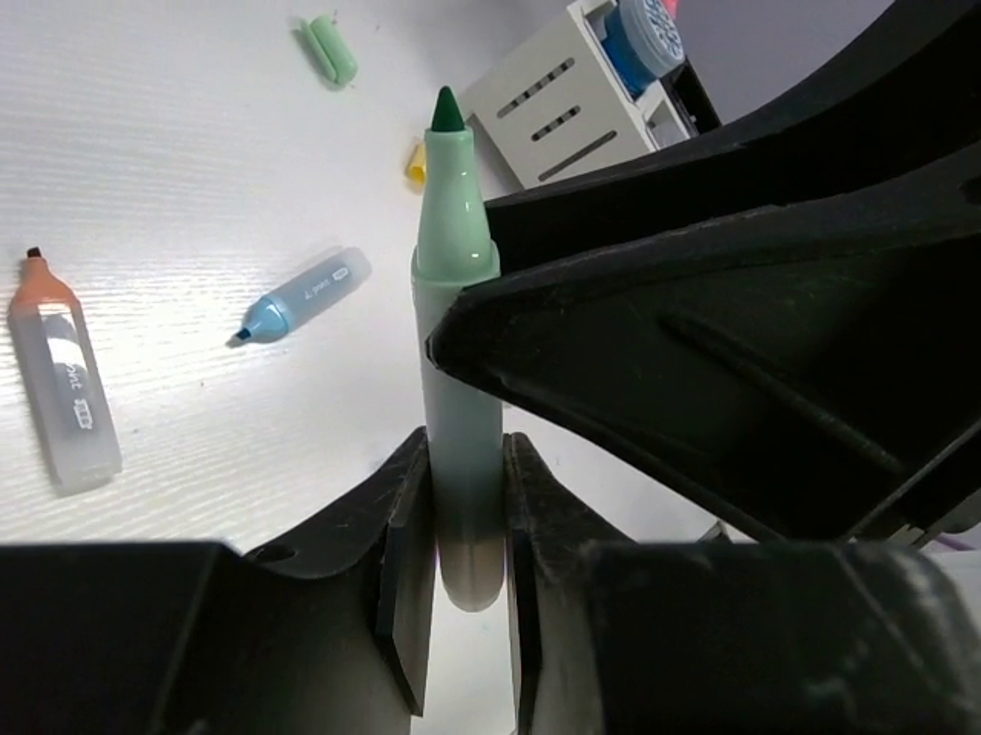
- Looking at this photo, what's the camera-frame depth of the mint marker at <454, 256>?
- 8.9 cm.
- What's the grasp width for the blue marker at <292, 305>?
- 2.5 cm.
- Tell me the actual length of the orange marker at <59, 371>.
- 10.2 cm.
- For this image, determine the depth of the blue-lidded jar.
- 43.5 cm.
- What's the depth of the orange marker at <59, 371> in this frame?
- 24.3 cm.
